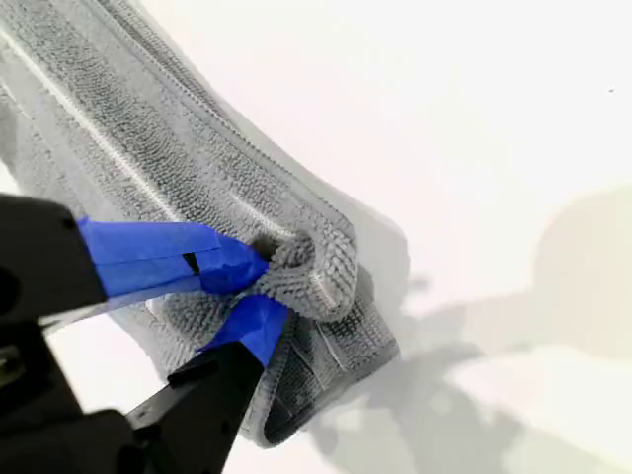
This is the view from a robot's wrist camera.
Quick one: depth of the spot at (378, 338)? A rough figure will do.
Judging by eye, the spot at (378, 338) is 154 millimetres from the camera.

What's the depth of the spot at (619, 293) in this frame? A rough figure will do.
The distance from the camera to the spot at (619, 293) is 127 millimetres.

Measure the spot at (457, 358) to the spot at (545, 384), straight line. A rough figure will do.
The real-world distance between the spot at (457, 358) and the spot at (545, 384) is approximately 27 millimetres.

what depth is the spot at (457, 358) at
A rough figure will do.
From the lens, the spot at (457, 358) is about 149 millimetres away.

